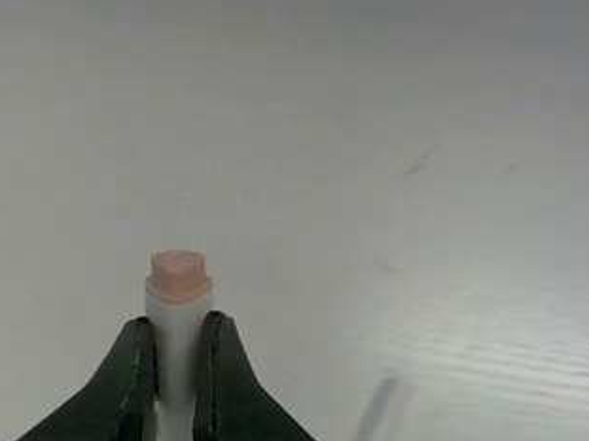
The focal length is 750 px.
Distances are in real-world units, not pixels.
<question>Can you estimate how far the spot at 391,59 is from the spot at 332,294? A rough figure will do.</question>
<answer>5 inches.</answer>
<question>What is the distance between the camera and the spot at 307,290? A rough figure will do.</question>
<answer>14 inches.</answer>
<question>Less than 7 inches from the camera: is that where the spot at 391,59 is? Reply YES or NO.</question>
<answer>NO.</answer>
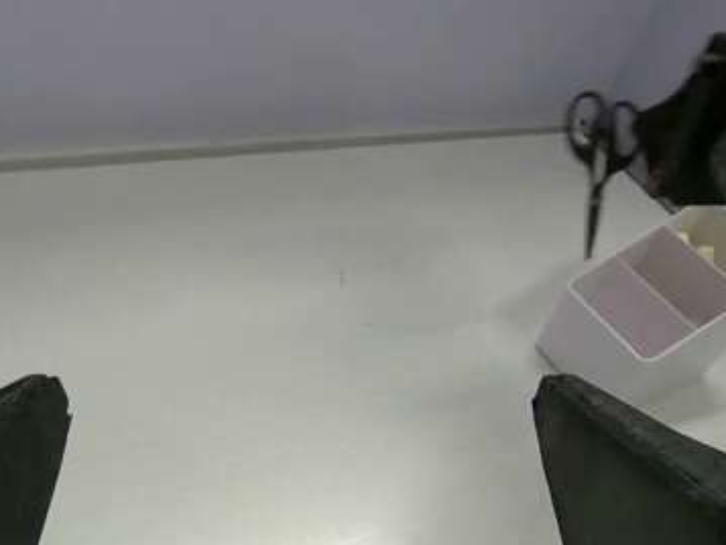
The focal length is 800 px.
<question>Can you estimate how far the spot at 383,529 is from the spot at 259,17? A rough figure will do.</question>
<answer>20 inches.</answer>
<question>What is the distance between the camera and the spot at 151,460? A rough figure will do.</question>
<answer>20 inches.</answer>
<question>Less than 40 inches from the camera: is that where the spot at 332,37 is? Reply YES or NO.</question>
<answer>YES.</answer>
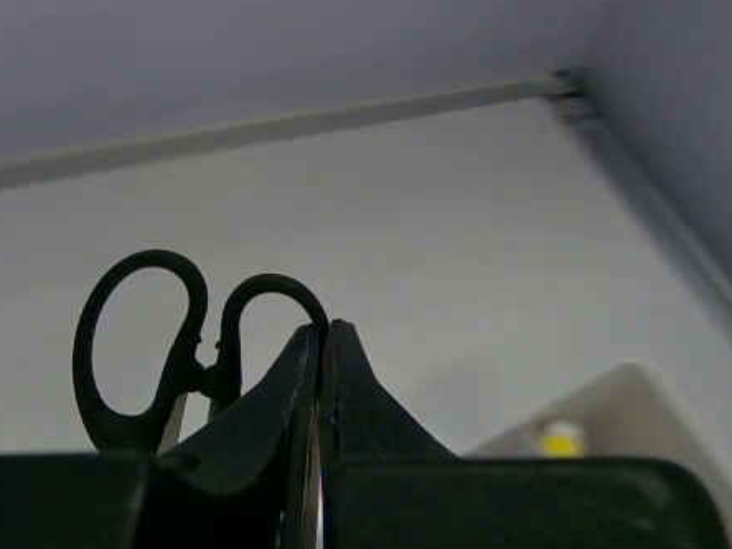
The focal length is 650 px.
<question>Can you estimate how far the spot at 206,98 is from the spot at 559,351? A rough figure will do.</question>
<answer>13 inches.</answer>
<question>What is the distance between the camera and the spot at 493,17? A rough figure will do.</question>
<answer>21 inches.</answer>
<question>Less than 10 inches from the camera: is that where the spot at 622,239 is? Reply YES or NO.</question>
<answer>NO.</answer>
